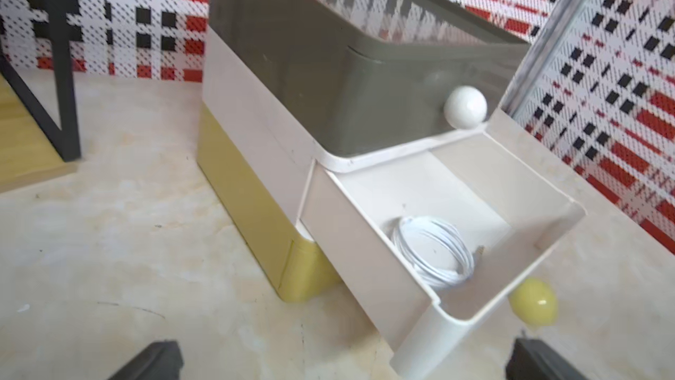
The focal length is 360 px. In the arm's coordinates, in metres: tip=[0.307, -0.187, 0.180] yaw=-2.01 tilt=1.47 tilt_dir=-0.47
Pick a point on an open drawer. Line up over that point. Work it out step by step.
Open drawer: at (357, 267)
Spot straight below the gripper: below the picture
Offset right in the picture ≈ 0.031 m
Offset up in the picture ≈ 0.095 m
Picture right, in the arm's axes = (cos(yaw), sin(yaw)) = (cos(-2.01), sin(-2.01)) = (-0.425, -0.905)
Picture up, in the arm's axes = (-sin(yaw), cos(yaw)) = (0.905, -0.425)
Move = offset right × picture right + offset up × picture up = 0.031 × (-0.425, -0.905) + 0.095 × (0.905, -0.425) = (0.073, -0.068) m
New position = tip + move = (0.307, -0.187) + (0.073, -0.068) = (0.380, -0.255) m
Length of the move = √(0.073² + (-0.068)²) = 0.100 m
Lined up to begin with (within 0.02 m)? 0.100 ≥ 0.02, so no
